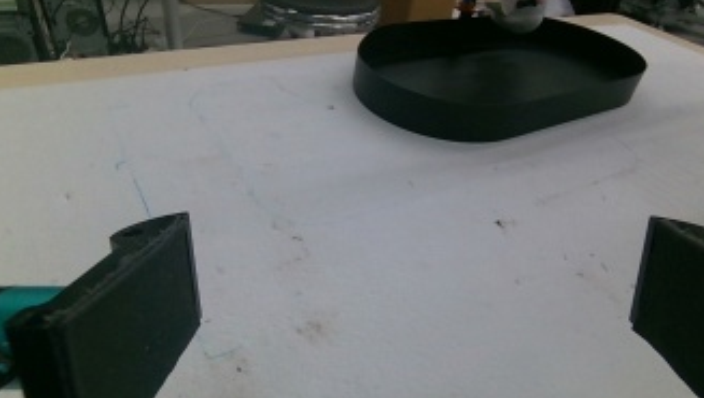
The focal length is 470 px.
Is it the point at (x=681, y=319) or the point at (x=390, y=155) that's closer to the camera? -> the point at (x=681, y=319)
Tell me how far it is between the point at (x=87, y=310) and the point at (x=569, y=134). I need it in cm. Round it. -> 37 cm
Let me know the depth of the point at (x=569, y=134). I need it in cm. Round it. -> 36 cm
Compute the depth of the point at (x=285, y=377) in camera coordinates. I need it in cm. Round it. -> 17 cm
please estimate depth for the point at (x=65, y=209)
I need it in cm. Round it. -> 23 cm
How far are the point at (x=390, y=155) and the point at (x=65, y=209) from each other in cm? Round it. -> 19 cm
Depth reading at the point at (x=87, y=310) in cm? Round it. -> 6 cm
